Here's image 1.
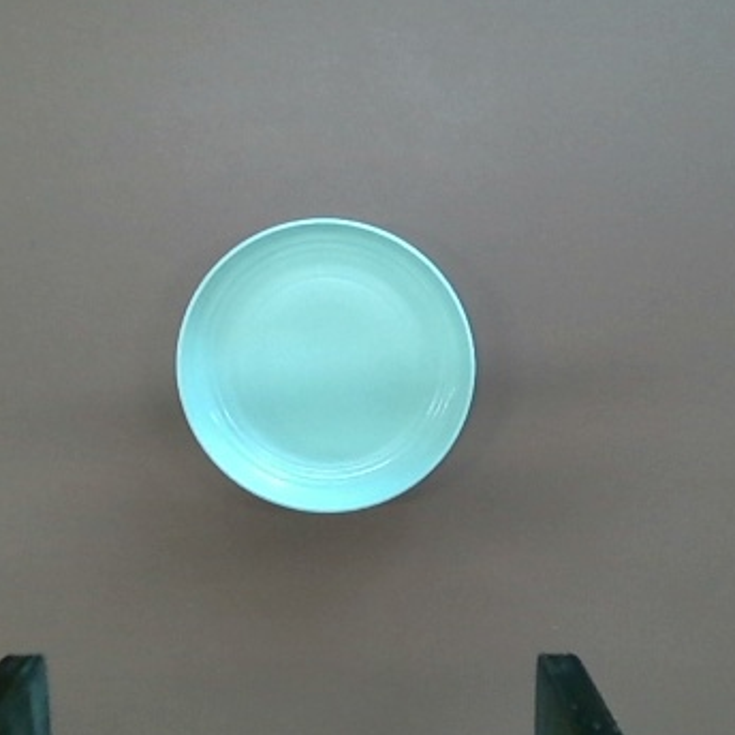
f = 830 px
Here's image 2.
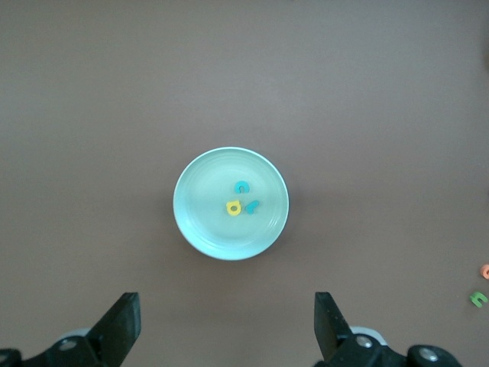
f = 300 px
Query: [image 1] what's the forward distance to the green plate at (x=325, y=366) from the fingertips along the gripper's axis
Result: 409 mm
